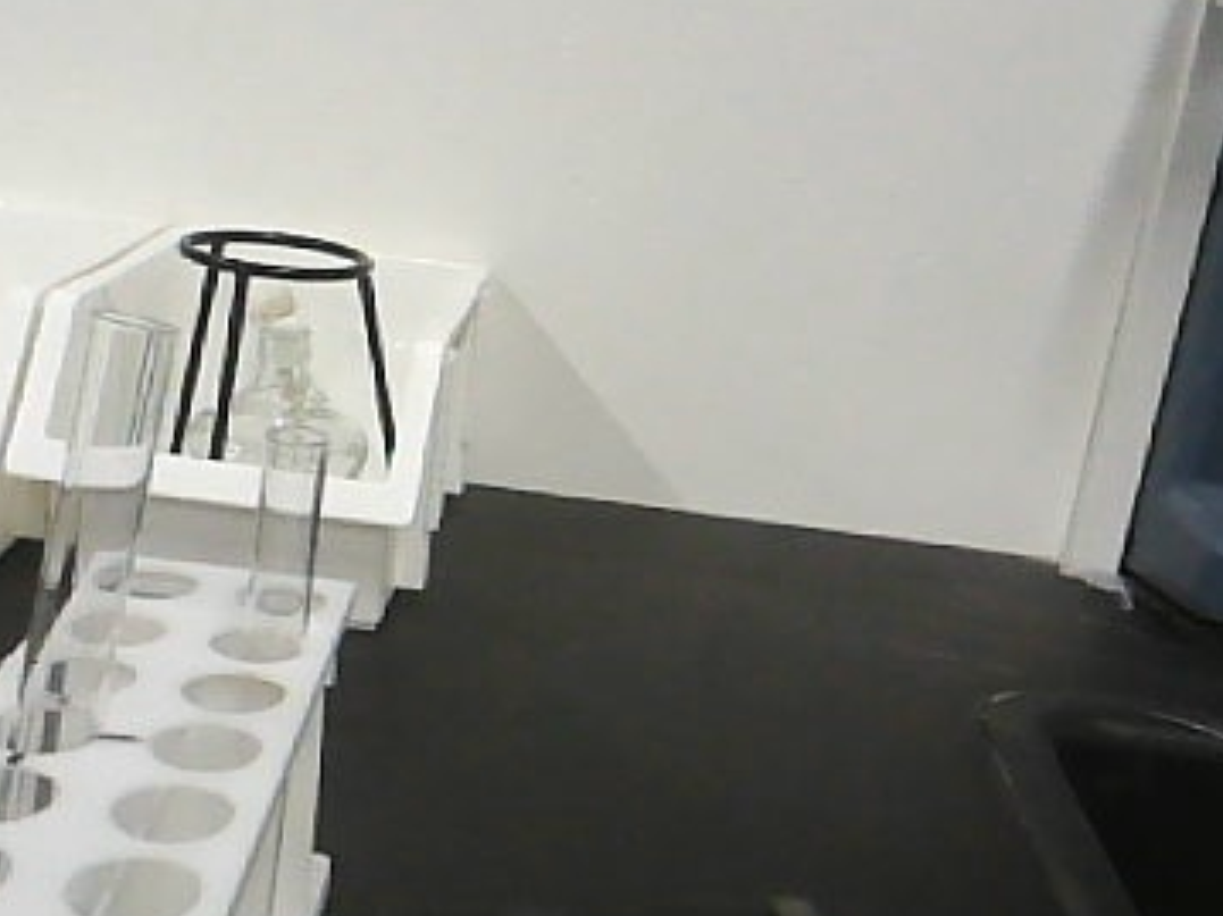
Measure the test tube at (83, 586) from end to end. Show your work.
Physical size ≈ 8.9 cm
Endpoints: (54, 747), (132, 318)
Size in the image = √((132 − 54)² + (747 − 318)²) = 436 px
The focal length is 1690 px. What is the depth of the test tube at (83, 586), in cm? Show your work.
Depth = focal length × physical size ÷ size in the image = 1690 × 8.9 ÷ 436 = 34.5 cm
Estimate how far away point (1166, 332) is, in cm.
82.6
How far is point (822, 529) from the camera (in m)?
0.88
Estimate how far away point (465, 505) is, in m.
0.84
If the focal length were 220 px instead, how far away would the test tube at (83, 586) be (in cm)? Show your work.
Depth = focal length × physical size ÷ size in the image = 220 × 8.9 ÷ 436 = 4.5 cm
